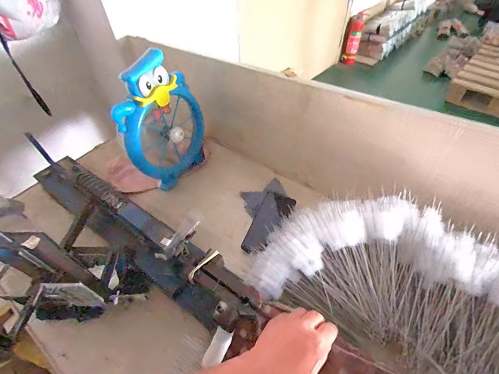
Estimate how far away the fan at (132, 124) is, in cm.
65.1
